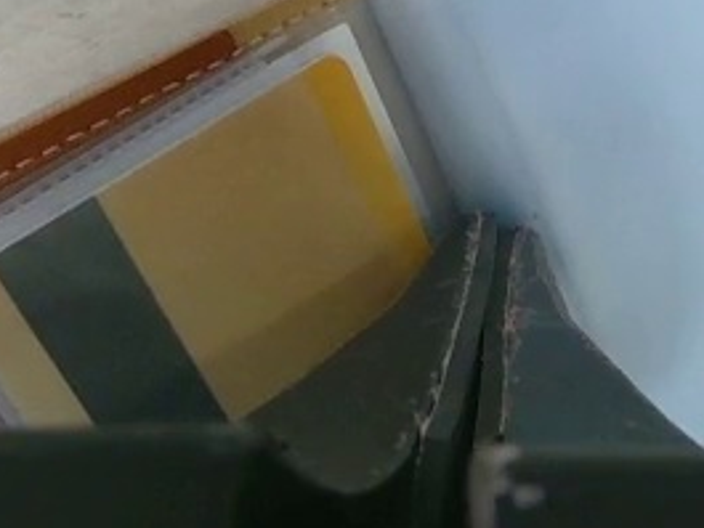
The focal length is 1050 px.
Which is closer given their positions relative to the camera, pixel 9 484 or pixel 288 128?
pixel 9 484

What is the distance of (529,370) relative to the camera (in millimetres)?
91

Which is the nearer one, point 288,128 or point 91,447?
point 91,447

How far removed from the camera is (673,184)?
0.491 feet

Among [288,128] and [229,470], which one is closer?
[229,470]

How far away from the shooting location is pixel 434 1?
13.5 centimetres

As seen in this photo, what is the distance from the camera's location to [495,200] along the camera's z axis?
147mm

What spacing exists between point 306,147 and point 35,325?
3.8 centimetres

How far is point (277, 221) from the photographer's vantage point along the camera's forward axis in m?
0.14

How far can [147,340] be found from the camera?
0.13 m

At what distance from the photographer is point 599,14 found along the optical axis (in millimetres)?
140

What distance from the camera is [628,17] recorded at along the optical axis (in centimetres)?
14.1

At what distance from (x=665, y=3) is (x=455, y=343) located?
2.78 inches

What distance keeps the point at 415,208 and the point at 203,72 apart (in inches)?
1.33

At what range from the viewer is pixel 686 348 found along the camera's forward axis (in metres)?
0.16

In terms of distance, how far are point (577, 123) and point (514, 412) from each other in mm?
71

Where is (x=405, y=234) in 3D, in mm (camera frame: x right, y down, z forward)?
(8, -4, 145)

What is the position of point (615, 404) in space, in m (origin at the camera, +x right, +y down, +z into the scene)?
(0.021, 0.011, 0.083)

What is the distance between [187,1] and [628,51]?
0.06m

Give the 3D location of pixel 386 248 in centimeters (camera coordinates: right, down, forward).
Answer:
(0.5, -0.2, 14.4)

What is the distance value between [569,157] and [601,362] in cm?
5.7
